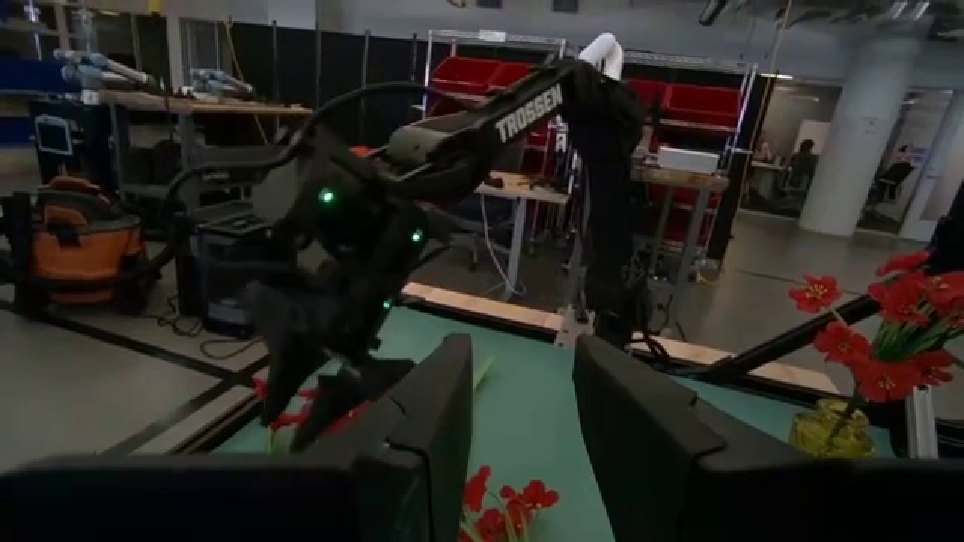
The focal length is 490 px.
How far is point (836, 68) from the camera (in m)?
4.381
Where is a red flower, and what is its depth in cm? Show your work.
Position in the image: (818, 294)
Edges: (797, 302), (835, 281)
Apparent size = √((835 - 797)² + (302 - 281)²) = 43 px
Real size ≈ 3.2 cm
Distance from the camera = focal length · real size / apparent size = 490 · 3.2 / 43 = 36.5 cm
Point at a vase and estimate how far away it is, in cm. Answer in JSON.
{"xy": [815, 423], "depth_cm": 53.2}
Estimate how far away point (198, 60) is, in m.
4.650
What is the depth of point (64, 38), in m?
3.701
